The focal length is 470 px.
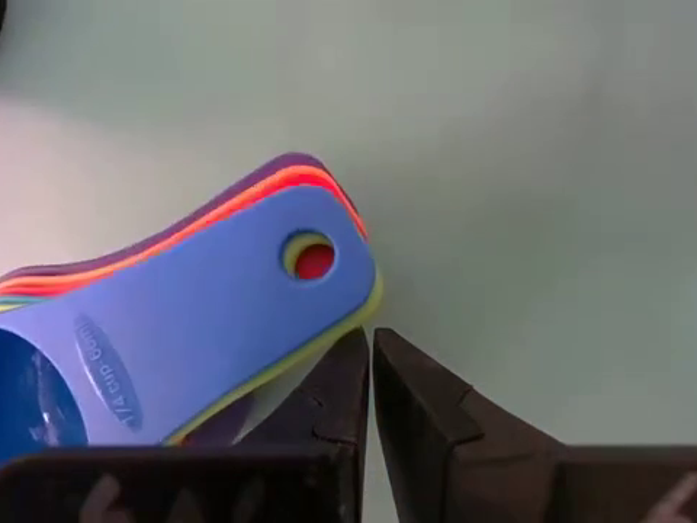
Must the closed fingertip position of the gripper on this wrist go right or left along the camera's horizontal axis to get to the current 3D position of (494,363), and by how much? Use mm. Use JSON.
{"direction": "right", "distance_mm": 38}

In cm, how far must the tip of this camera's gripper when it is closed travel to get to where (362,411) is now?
4.0

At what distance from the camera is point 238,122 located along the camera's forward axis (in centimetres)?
15.5

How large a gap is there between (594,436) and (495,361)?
33 millimetres

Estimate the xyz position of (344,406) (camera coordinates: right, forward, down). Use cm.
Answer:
(-0.1, 6.8, 2.1)

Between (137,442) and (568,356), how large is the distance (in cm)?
11.1

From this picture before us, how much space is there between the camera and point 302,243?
0.09 m

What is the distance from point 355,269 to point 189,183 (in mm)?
96

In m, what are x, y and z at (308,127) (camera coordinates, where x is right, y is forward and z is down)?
(-0.013, 0.148, -0.042)

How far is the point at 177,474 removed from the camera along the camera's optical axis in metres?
0.04

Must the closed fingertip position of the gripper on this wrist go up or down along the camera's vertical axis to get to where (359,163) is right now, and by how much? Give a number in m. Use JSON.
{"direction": "up", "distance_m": 0.050}

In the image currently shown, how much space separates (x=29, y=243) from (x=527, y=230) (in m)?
0.19

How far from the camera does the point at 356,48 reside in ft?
0.46

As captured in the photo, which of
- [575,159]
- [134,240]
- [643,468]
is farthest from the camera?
[134,240]

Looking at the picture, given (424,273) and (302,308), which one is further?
(424,273)

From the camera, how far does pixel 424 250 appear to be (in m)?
0.14

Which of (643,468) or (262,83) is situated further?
(262,83)

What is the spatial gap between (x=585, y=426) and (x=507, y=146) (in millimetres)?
81

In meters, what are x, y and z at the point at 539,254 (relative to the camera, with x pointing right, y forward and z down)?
(0.052, 0.132, -0.002)

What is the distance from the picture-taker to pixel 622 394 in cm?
13.0

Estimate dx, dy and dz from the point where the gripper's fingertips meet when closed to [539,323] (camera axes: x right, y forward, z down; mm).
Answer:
(49, 24, -3)

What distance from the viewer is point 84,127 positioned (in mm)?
175

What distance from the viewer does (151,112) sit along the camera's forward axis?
0.17 metres

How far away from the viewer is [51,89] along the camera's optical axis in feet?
0.58

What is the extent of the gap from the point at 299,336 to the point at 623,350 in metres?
0.09

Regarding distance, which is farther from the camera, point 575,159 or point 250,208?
point 575,159

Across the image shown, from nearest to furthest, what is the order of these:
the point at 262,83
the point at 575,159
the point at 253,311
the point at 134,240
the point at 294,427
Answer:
1. the point at 294,427
2. the point at 253,311
3. the point at 575,159
4. the point at 262,83
5. the point at 134,240
